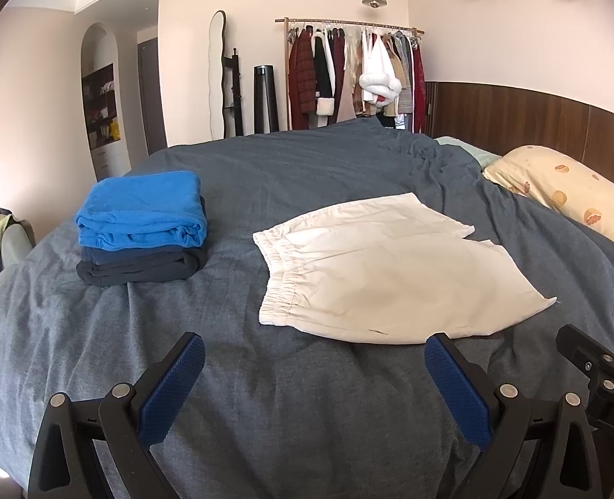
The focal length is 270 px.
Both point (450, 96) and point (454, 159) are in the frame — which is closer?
point (454, 159)

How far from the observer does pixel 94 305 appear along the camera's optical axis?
13.00 inches

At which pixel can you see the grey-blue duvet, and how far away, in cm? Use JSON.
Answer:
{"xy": [274, 420], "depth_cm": 19.5}

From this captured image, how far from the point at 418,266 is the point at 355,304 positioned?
0.120 meters

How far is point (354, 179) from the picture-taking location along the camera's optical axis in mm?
770

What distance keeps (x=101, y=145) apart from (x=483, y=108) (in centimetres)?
394.8

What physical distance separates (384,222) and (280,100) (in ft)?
5.719

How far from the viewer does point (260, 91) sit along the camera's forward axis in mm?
1724

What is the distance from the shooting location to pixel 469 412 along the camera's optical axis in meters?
0.060

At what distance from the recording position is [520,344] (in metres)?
0.231

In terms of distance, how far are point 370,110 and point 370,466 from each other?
1.891m

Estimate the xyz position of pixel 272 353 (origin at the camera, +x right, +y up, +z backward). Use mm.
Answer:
(-38, -113, -275)

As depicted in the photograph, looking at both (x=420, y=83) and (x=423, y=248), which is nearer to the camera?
(x=423, y=248)

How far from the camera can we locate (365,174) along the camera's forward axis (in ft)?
2.673

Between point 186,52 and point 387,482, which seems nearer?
point 387,482

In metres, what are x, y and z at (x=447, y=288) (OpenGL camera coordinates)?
(0.189, -0.051, -0.322)

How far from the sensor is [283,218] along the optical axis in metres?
0.558

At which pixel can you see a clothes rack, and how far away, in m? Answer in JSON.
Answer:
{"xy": [352, 73], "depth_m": 1.458}

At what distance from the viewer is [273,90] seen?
1731mm
